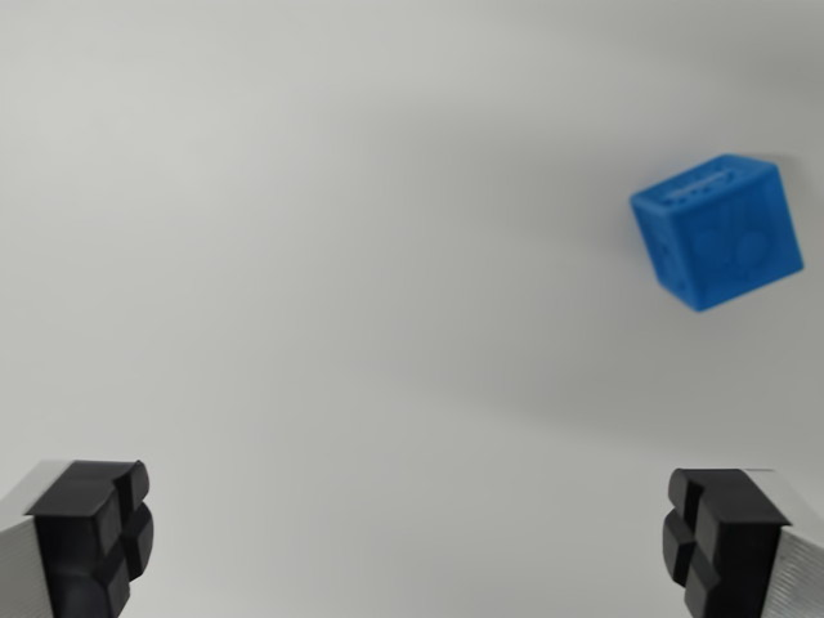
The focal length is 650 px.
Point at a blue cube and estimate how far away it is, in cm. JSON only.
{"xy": [716, 224], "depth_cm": 31.0}
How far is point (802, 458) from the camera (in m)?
0.401
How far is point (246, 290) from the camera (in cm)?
36.3
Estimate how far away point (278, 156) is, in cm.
34.2
